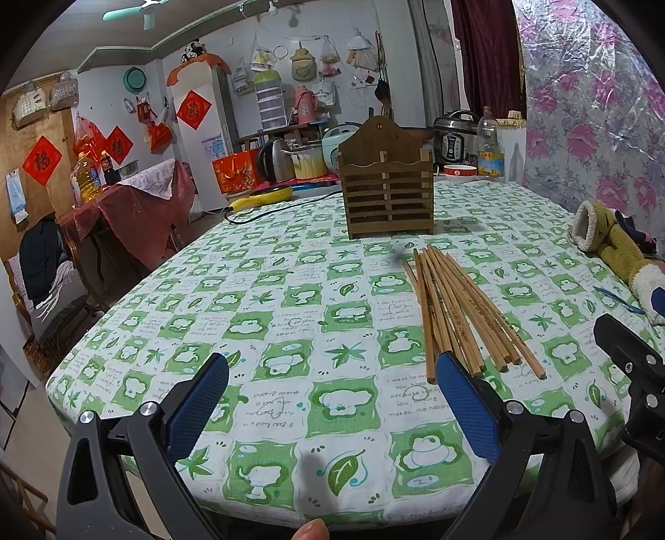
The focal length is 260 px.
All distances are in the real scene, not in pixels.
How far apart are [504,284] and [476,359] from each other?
0.430ft

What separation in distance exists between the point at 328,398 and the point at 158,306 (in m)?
0.274

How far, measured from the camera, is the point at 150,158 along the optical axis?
6.889ft

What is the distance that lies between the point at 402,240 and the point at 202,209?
2812 millimetres

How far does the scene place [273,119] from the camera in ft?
6.262

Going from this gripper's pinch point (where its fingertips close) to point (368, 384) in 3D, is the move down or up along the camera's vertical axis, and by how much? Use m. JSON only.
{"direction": "down", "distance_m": 0.034}

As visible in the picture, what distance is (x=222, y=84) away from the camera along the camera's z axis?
5.944 ft

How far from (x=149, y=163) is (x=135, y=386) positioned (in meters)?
3.098

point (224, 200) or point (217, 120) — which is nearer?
point (217, 120)

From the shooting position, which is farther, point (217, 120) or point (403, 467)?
point (217, 120)

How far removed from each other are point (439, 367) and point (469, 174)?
0.828 metres

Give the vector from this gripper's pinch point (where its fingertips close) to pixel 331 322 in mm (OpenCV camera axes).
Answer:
(-2, 1, 100)

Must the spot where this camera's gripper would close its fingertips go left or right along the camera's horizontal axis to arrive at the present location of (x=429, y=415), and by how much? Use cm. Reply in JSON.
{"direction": "right", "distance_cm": 5.9}

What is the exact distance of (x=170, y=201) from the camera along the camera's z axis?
5.020 feet

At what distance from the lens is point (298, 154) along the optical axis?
103.8 centimetres

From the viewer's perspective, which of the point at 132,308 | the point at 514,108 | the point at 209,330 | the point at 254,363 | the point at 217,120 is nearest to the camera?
the point at 254,363

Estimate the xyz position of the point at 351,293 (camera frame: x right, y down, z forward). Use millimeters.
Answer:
(18, 11, 269)

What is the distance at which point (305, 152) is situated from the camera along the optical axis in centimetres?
102.6

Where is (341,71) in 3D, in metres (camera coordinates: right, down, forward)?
(0.074, -2.067, 1.857)

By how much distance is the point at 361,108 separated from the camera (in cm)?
209.8

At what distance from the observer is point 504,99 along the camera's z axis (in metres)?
0.654

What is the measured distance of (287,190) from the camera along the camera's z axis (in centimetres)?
80.9

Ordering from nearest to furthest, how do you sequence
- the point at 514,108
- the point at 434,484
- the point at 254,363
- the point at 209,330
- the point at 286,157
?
the point at 434,484 → the point at 254,363 → the point at 209,330 → the point at 514,108 → the point at 286,157

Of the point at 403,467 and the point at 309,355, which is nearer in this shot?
the point at 403,467

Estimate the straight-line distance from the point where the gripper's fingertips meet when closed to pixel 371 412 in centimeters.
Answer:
5.3

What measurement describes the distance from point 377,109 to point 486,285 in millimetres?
2538

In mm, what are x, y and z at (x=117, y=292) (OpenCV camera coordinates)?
(-1718, 71, 1491)
